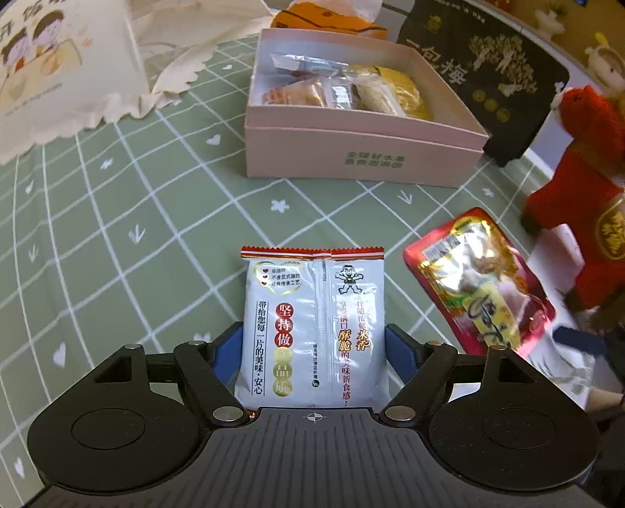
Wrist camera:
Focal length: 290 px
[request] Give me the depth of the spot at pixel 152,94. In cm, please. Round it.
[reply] 26 centimeters
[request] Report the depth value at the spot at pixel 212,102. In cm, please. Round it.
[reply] 27 centimeters
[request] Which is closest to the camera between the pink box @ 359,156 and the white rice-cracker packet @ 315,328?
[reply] the white rice-cracker packet
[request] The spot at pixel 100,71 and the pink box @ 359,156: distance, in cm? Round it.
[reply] 32 centimeters
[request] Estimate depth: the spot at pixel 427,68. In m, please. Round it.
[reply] 0.27 meters
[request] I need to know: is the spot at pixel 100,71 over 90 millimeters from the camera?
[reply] yes
